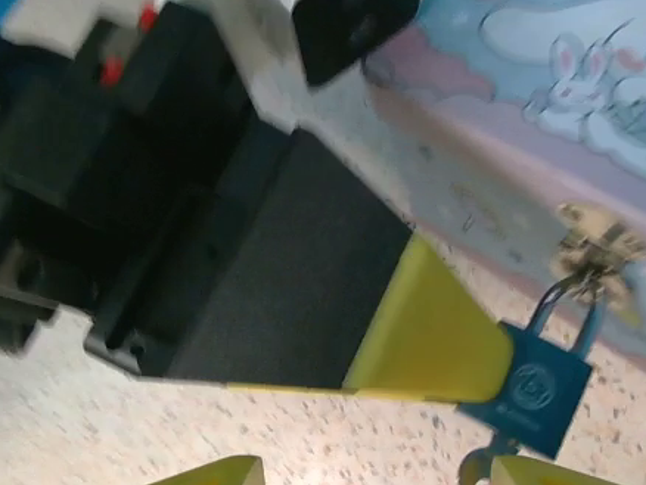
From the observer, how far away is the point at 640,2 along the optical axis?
0.145 metres

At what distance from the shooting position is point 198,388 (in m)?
0.298

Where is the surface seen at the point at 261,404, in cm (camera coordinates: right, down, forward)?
(-2.9, 7.8, 27.6)

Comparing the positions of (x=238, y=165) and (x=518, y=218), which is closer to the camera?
(x=238, y=165)

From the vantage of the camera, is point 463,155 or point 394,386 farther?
point 463,155

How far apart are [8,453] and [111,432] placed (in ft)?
0.279

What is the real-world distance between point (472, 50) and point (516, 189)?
0.134 feet

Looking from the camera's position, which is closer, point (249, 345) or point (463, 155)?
point (249, 345)

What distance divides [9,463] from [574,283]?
13.60 inches

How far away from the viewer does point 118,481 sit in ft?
0.997

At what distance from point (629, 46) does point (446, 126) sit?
4.9 centimetres

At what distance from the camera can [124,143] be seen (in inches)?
4.23

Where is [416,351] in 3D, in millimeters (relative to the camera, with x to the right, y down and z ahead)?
(18, 22, 112)

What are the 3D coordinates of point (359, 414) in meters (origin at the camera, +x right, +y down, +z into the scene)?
(0.016, 0.076, 0.250)

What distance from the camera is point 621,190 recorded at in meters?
0.121

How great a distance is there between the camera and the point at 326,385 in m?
0.108

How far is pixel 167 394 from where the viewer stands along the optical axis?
12.08 inches

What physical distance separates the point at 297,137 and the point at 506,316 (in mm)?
145

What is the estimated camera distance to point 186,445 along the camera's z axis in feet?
0.952

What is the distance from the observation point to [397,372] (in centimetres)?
11.0

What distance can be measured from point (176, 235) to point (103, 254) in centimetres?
1.6
